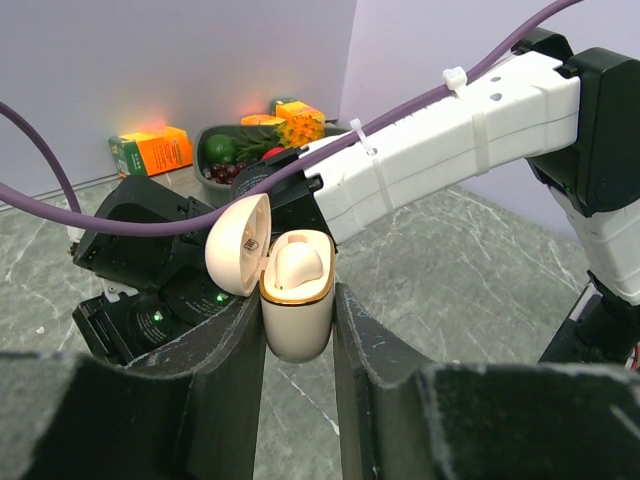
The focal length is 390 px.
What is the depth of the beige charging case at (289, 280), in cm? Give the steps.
Real span ≈ 5.0 cm
Opposite edges: (229, 208), (330, 329)
Span in the image = sqrt((330 - 229)^2 + (329 - 208)^2) = 158 px
Distance = focal length * real span / span in the image = 390 * 5.0 / 158 = 12.3 cm
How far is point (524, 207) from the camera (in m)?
0.818
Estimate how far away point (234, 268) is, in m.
0.110
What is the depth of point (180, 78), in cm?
75.9
